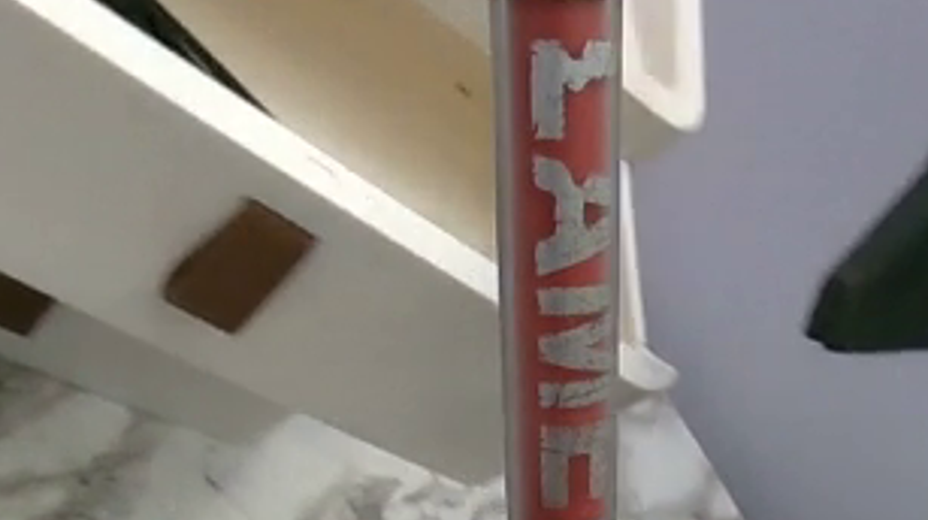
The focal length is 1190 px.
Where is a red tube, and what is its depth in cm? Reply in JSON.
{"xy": [554, 49], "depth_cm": 11.6}
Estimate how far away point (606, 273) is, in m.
0.13
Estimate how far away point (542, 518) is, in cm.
13.5
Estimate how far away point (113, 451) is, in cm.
47.2
